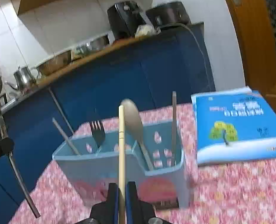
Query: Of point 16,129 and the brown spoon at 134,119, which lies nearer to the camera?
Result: Out of point 16,129 and the brown spoon at 134,119, closest to the camera is the brown spoon at 134,119.
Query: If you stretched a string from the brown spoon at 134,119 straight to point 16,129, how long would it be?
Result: Taking depth into account, the brown spoon at 134,119 and point 16,129 are 54.0 centimetres apart.
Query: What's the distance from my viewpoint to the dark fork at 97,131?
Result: The distance between the camera and the dark fork at 97,131 comes out to 27.7 centimetres.
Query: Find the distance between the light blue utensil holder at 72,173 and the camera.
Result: The depth of the light blue utensil holder at 72,173 is 24.8 centimetres.
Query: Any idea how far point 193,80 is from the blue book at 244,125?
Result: The estimated distance from the blue book at 244,125 to point 193,80 is 99.4 centimetres.
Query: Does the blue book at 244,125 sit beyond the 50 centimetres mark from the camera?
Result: No
